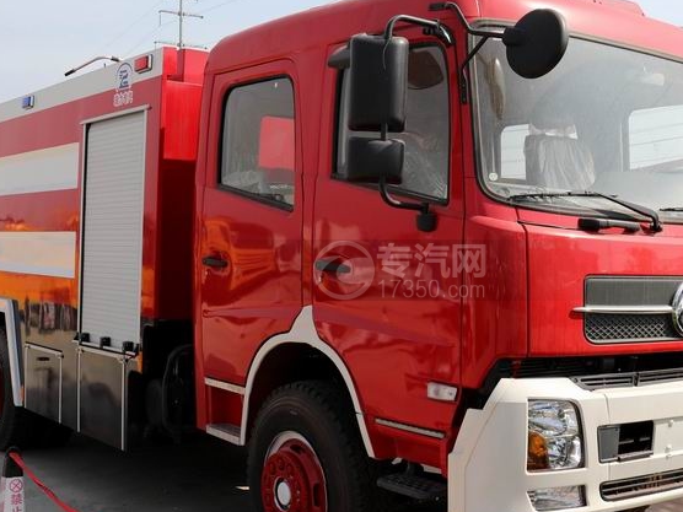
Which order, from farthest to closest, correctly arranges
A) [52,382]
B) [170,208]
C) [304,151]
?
[52,382] → [170,208] → [304,151]

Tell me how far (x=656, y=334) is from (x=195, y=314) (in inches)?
103

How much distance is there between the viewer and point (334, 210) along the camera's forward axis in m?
4.70

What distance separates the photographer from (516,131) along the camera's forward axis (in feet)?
13.6

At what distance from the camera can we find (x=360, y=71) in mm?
4015

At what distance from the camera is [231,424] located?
5.57 m

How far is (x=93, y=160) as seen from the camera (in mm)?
6841

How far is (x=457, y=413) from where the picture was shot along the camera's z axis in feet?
13.3

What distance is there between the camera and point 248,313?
5216 millimetres

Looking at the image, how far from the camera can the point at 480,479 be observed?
392cm

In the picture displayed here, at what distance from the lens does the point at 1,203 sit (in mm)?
8546

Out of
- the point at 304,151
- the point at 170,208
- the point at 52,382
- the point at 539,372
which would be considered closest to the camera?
the point at 539,372

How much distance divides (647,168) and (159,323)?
3078mm

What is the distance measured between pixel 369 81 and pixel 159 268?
2506 mm

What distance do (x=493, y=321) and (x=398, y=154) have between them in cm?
78

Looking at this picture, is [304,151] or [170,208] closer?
[304,151]

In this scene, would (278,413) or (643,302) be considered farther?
(278,413)

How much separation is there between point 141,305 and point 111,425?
87 cm

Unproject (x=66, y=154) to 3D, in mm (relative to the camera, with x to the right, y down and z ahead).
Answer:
(-1959, -729, 7277)

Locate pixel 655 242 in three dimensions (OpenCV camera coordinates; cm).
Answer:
(137, -6, 424)

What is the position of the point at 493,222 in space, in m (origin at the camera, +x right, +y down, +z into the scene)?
(0.61, -0.13, 3.94)

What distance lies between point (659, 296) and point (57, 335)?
180 inches

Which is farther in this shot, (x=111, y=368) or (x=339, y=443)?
(x=111, y=368)
